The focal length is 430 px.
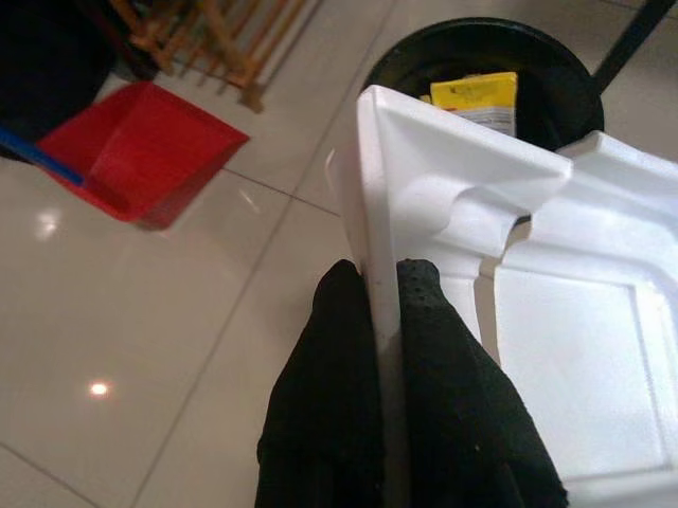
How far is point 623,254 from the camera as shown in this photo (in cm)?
16.2

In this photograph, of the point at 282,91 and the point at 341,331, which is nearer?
the point at 341,331

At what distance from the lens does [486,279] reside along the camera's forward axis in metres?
0.15

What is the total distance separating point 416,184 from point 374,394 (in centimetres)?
5.7

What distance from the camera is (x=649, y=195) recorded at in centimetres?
14.2

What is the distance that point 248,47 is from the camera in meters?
0.78

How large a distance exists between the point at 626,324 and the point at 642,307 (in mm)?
12

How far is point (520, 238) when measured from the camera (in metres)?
0.14

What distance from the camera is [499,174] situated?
107 mm

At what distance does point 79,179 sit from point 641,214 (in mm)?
799

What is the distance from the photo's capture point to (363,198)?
7.7cm

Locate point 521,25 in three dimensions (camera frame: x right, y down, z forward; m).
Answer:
(0.212, -0.270, 0.506)

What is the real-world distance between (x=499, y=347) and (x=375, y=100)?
10.0 cm

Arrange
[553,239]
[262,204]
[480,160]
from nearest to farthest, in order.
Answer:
[480,160] < [553,239] < [262,204]

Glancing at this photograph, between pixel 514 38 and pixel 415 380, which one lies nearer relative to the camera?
pixel 415 380

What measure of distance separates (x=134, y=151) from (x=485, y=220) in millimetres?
824

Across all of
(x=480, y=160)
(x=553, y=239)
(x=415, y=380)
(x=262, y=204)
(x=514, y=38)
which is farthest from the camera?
(x=262, y=204)

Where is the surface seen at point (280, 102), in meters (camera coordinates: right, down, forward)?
(-0.115, -0.285, 0.804)

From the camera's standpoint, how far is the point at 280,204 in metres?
0.75

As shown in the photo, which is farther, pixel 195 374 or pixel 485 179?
pixel 195 374

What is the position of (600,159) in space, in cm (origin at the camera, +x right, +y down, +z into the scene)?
(7.2, -2.7, 12.0)

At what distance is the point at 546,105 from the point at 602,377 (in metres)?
0.48

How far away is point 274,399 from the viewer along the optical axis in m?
0.06
